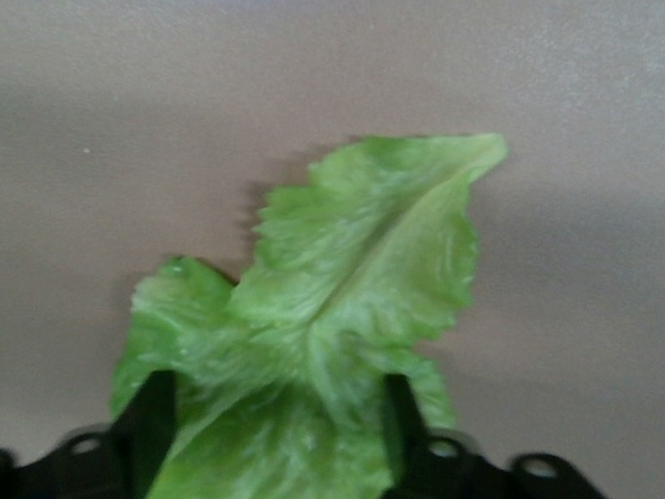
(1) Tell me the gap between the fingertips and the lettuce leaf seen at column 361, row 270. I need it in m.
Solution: 0.053
